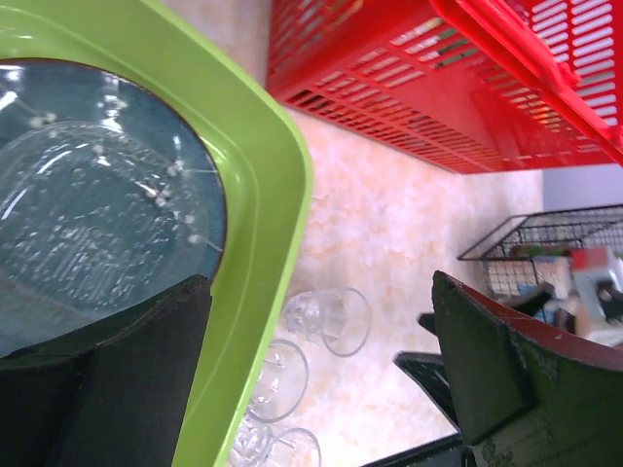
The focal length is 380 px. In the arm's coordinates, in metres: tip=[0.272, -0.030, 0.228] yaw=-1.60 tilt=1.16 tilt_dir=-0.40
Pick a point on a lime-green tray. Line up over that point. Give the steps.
Lime-green tray: at (134, 39)
Spot straight below the gripper: (161, 287)
Error right in the image ≈ -0.044 m
Error up in the image ≈ 0.173 m
Image right, in the arm's axes = (cos(yaw), sin(yaw)) = (cos(-1.60), sin(-1.60)) = (-0.029, -1.000)
Image up, in the arm's axes = (-sin(yaw), cos(yaw)) = (1.000, -0.029)
Move = error right * image right + error up * image up = -0.044 * (-0.029, -1.000) + 0.173 * (1.000, -0.029) = (0.174, 0.039) m
Goal = tip + move = (0.272, -0.030) + (0.174, 0.039) = (0.446, 0.009) m
Length of the move = sqrt(0.174^2 + 0.039^2) = 0.178 m
Lined up before moving (within 0.02 m)? 0.178 >= 0.02, so no
